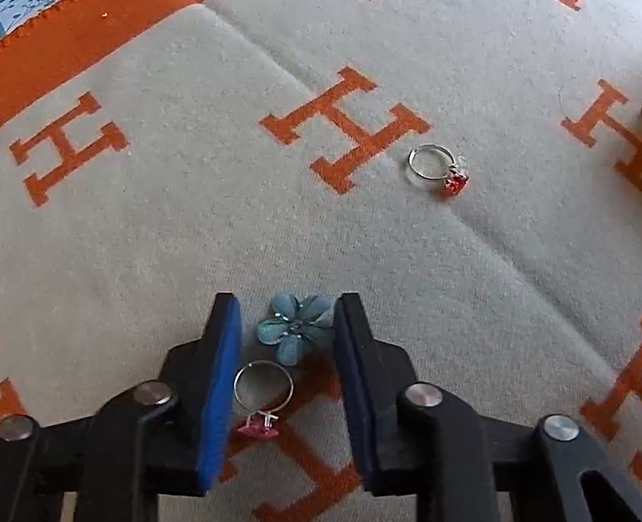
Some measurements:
Operator: Is a pink stone visible? Return a boolean.
Robot: true
Operator: i need the depth for the surface at (38, 234)
(Unit: cm) Roughly is fine. Reply in plain English.
Robot: Approximately 15 cm.
Operator: Quick one: depth of the red stone at (438, 169) in cm? Roughly is fine. Reply in plain English.
Robot: I'd say 15 cm.
